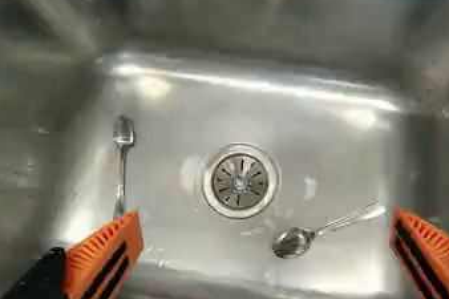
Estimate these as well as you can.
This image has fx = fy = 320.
[request] Check whether the width of the drain at <241, 177> is under 60 millimetres.
[reply] no
[request] Now find how far the sink basin at <385, 75> is from the drain at <241, 177>.
[reply] Straight line: 261 millimetres.
[request] I want to know how far the sink basin at <385, 75> is from the camera.
[reply] Roughly 460 millimetres from the viewpoint.
